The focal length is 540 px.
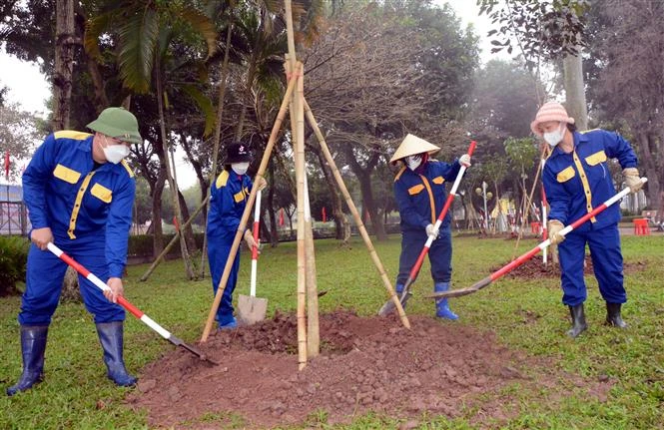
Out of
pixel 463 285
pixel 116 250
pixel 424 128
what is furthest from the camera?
pixel 424 128

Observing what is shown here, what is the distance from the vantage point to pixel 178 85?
10.4 metres

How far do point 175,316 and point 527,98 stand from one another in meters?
26.5

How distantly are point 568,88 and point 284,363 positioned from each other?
6432 millimetres

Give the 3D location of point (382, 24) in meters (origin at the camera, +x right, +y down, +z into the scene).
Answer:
(1.40, -5.26, 14.77)

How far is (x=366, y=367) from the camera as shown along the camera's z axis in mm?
3377

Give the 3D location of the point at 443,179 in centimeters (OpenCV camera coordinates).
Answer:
(112, -36, 538)

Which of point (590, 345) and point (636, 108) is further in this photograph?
point (636, 108)

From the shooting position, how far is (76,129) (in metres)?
14.4

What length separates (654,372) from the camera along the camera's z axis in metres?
3.35

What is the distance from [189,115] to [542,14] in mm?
10751

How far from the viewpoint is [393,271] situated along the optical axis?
33.9 feet

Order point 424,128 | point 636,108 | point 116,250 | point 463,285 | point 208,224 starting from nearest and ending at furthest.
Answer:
1. point 116,250
2. point 208,224
3. point 463,285
4. point 424,128
5. point 636,108

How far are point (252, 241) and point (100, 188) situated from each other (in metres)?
1.55

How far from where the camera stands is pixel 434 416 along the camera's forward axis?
9.33ft

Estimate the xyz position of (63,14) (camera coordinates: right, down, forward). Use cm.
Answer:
(-394, -294, 785)

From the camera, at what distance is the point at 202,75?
10445 mm

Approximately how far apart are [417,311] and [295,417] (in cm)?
312

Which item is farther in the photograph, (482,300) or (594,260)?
(482,300)

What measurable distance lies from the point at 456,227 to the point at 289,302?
3374 cm

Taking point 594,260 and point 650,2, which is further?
point 650,2

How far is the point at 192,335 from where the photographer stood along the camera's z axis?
209 inches

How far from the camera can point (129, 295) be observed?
9086mm
